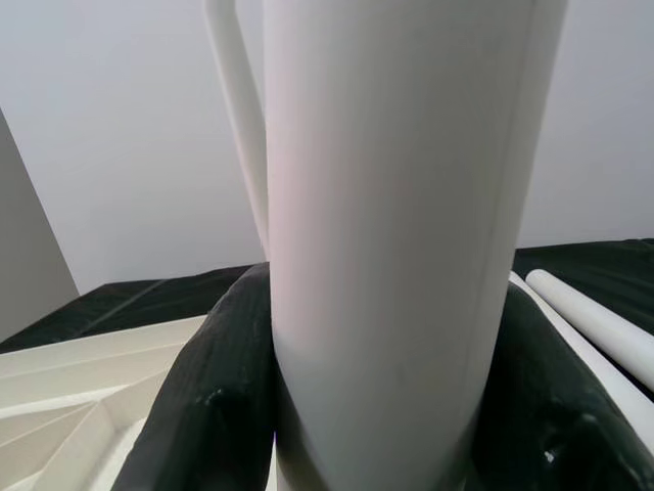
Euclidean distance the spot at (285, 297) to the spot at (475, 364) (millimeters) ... 29
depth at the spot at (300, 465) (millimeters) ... 65
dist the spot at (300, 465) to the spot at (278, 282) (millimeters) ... 30
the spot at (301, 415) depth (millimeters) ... 63
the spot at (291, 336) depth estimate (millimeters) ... 61
